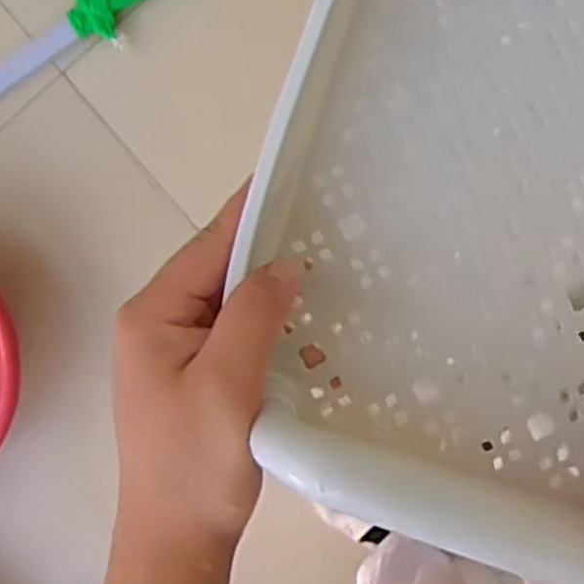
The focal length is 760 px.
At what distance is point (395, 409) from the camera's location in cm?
31.2

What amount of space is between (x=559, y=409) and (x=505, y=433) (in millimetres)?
24

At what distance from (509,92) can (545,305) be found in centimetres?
8.7

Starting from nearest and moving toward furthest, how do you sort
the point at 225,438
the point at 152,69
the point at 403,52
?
the point at 225,438 < the point at 403,52 < the point at 152,69

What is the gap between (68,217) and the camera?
1095 millimetres

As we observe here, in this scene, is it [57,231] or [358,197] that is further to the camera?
[57,231]

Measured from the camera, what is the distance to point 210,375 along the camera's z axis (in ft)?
0.82

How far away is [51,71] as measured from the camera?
1.00m

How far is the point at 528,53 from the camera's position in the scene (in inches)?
11.90

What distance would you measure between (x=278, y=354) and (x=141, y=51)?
0.80 m

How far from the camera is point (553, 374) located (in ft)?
1.03

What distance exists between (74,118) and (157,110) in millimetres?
117

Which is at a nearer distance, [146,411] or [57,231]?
[146,411]

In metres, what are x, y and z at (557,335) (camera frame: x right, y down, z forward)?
(0.107, 0.017, 0.314)

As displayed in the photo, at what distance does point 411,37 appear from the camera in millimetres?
301

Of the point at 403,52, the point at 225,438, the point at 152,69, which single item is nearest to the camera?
the point at 225,438

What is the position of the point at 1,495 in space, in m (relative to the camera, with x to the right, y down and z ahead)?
(-0.420, 0.292, 1.100)

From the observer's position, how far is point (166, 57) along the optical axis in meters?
1.01

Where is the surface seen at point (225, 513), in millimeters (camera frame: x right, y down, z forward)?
(-22, 72, 252)

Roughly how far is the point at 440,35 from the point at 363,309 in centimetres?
11.4

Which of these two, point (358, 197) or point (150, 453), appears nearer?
point (150, 453)

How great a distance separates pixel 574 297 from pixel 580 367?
0.03 metres

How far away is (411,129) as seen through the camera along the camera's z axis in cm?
30.6
